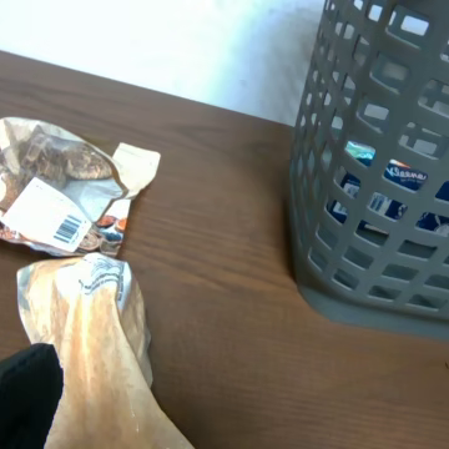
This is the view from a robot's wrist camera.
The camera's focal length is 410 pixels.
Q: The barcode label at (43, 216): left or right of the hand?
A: left
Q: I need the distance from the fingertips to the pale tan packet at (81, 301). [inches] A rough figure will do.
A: 6
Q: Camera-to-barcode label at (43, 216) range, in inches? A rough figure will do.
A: 11
